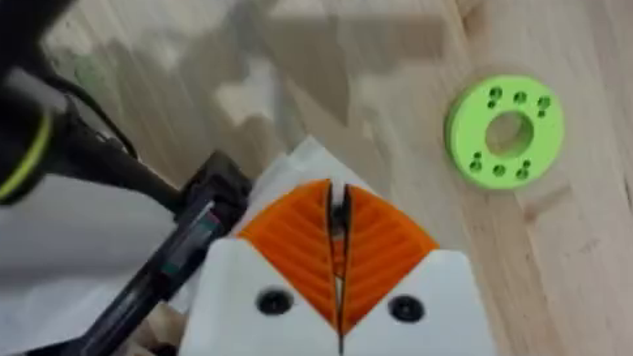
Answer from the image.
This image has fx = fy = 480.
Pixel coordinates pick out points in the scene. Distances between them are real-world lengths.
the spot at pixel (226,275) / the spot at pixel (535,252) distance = 33.9 cm
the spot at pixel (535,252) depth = 40.6 cm
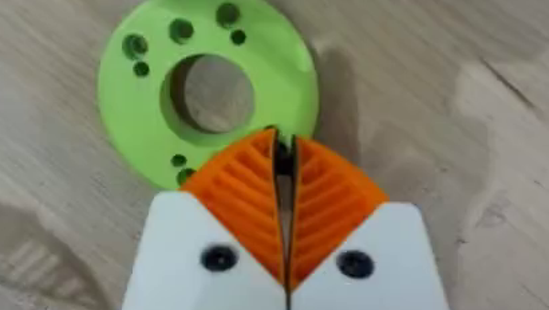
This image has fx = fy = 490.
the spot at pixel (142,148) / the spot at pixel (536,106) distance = 16.8 cm
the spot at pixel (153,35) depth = 19.7 cm
